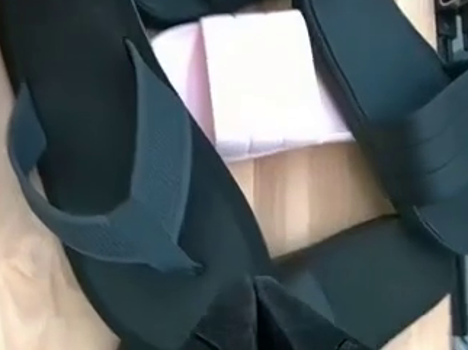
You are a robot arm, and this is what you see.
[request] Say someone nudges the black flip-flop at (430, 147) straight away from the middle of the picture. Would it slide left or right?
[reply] right
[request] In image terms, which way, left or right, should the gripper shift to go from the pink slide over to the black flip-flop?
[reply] right
